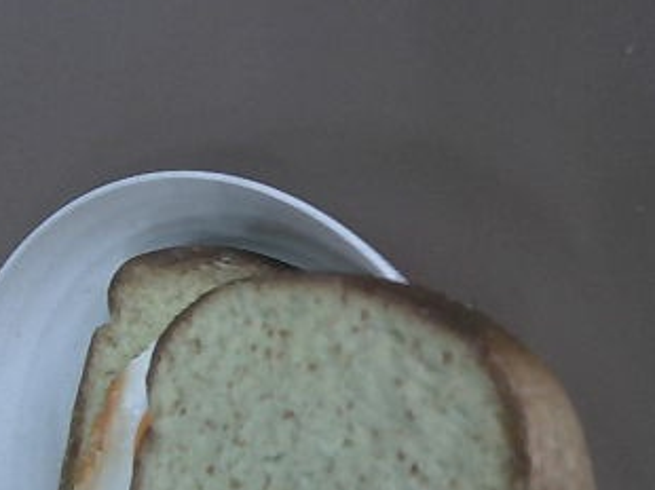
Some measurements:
Question: For the spot at pixel (248,87) and the spot at pixel (539,9), whose distance to the camera is larger? Use a full sentence.
Answer: Given the spot at pixel (248,87) and the spot at pixel (539,9), the farther one from the lens is the spot at pixel (248,87).

Question: How far is the spot at pixel (525,374) from me, looking through this camera? Use a full sentence.
Answer: The spot at pixel (525,374) is at a depth of 0.156 m.

Question: How far back from the lens is the spot at pixel (203,66)? Use a full sentence.
Answer: Seen from the camera, the spot at pixel (203,66) lies at a depth of 0.306 m.

Question: What is the direct line distance between the spot at pixel (248,87) and the spot at pixel (539,9)? Use a full sentence.
Answer: Taking depth into account, the spot at pixel (248,87) and the spot at pixel (539,9) are 0.092 m apart.

Question: How far is the spot at pixel (110,167) from where the picture was taken? Use a full sentence.
Answer: The depth of the spot at pixel (110,167) is 0.327 m.

Question: How far does the camera sit from the spot at pixel (72,362)? Use a full sentence.
Answer: Measured from the camera, the spot at pixel (72,362) is 0.328 m away.

Question: Looking at this photo, what's the depth of the spot at pixel (463,442)? Use a full sentence.
Answer: Seen from the camera, the spot at pixel (463,442) lies at a depth of 0.153 m.

Question: Any idea how far the spot at pixel (203,66) is from the spot at pixel (72,362)? Use a full sentence.
Answer: The direct distance between the spot at pixel (203,66) and the spot at pixel (72,362) works out to 0.107 m.

